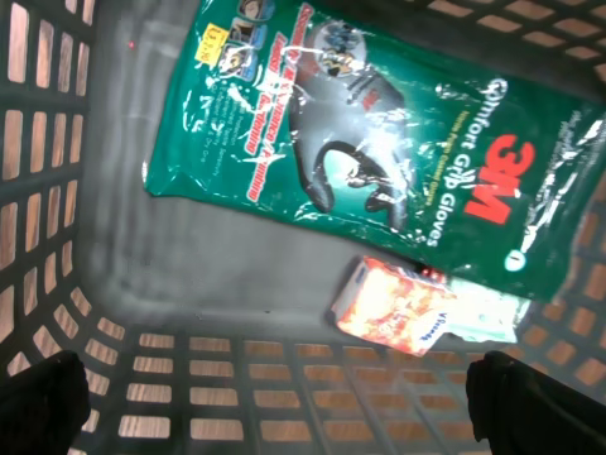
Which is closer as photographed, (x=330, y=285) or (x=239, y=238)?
(x=239, y=238)

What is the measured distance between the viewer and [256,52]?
0.792ft

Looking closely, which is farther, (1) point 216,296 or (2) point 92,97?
(1) point 216,296

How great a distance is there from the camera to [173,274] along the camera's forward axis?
0.27 m

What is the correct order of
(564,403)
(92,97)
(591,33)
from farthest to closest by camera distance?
(591,33), (92,97), (564,403)

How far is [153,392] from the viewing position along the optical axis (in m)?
0.22

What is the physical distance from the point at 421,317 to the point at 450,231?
0.214 feet

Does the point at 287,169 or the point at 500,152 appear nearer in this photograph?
the point at 287,169

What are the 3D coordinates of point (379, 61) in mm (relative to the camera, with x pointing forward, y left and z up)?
(258, -47, 104)

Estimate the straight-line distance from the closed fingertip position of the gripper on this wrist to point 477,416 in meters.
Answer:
0.05

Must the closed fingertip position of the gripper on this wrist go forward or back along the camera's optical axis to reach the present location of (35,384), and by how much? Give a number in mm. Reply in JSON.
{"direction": "back", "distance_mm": 20}

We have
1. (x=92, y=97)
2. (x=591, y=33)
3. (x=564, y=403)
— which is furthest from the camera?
(x=591, y=33)

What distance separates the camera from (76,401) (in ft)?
0.29

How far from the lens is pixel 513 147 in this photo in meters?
0.28

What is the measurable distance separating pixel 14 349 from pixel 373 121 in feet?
0.75

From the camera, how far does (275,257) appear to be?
0.29 meters

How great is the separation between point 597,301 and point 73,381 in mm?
327

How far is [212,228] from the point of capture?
270 mm

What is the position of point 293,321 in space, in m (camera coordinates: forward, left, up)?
(0.300, 0.007, -0.069)

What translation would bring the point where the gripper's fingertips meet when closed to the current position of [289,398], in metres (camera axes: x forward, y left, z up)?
(0.147, 0.003, -0.067)

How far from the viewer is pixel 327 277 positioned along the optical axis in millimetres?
300

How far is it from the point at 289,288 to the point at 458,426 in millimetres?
138

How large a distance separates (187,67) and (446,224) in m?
0.20

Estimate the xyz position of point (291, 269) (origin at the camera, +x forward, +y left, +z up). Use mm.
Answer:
(292, 9, -30)

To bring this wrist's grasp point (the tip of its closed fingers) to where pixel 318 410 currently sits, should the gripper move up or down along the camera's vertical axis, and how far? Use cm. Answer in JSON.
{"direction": "down", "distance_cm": 7.3}

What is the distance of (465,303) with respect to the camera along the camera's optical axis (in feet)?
1.02

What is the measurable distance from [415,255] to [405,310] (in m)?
0.04
